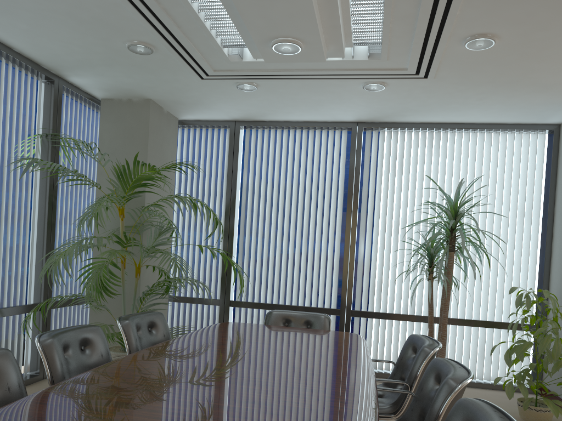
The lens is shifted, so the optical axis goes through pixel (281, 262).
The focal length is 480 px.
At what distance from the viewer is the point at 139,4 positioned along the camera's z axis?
10.6ft

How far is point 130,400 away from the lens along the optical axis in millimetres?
2064

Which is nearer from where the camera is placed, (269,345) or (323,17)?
(323,17)

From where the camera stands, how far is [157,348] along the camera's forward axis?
3.16 m

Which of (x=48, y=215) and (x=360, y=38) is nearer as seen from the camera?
(x=360, y=38)

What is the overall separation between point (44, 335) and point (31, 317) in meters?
2.25

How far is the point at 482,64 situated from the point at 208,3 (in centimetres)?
222

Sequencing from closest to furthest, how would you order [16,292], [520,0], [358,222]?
[520,0] < [16,292] < [358,222]

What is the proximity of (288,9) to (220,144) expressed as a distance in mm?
3482

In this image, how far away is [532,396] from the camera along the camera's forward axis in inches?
211

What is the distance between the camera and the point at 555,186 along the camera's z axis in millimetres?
5406

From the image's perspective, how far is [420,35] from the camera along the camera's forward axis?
345cm

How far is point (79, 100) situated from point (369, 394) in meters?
4.68

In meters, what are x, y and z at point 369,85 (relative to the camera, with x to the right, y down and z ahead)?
(0.81, -1.63, 4.47)

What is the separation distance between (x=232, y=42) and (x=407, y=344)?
108 inches

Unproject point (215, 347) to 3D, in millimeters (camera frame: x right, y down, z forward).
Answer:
(-444, 583, 3280)

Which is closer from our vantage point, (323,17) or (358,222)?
(323,17)

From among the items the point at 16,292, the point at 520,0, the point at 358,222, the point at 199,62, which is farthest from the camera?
the point at 358,222

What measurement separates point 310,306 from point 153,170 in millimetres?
2661

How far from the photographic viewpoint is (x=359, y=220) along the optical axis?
5.95m

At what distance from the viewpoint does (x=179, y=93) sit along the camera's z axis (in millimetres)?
5119

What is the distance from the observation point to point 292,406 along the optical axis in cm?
212

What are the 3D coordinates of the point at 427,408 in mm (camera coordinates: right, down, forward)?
(823, 824, 2714)
